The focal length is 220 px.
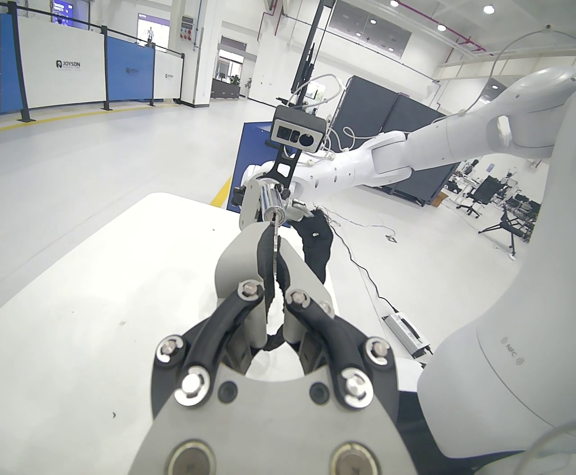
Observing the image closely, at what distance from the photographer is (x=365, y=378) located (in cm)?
6.1

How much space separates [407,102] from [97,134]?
4.38 metres

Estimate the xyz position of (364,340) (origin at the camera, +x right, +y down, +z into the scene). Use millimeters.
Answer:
(33, 37, 79)

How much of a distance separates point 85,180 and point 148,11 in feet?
16.36

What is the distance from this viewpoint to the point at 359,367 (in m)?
0.07

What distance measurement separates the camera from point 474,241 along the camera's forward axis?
3539mm

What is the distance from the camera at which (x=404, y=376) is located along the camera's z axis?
70.9cm

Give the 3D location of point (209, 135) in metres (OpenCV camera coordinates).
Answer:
(-1.168, -1.868, 3.743)

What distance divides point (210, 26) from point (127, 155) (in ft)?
13.23

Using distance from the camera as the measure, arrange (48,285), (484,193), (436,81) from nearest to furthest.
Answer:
(48,285) → (484,193) → (436,81)

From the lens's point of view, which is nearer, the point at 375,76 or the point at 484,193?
the point at 484,193

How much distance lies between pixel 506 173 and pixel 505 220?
1.22 m

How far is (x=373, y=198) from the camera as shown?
381.7 cm

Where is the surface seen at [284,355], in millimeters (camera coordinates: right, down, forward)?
(17, 204, 382)

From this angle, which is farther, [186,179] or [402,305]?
[186,179]

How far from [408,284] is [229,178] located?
2202 millimetres

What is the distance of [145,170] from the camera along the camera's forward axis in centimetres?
212.0

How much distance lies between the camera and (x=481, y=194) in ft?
15.48

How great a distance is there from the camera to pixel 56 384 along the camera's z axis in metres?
0.25

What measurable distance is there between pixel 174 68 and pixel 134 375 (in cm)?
603.9

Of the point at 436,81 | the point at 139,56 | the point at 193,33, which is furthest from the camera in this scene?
the point at 436,81

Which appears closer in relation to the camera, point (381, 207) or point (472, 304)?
point (472, 304)

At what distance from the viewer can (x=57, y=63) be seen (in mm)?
2291
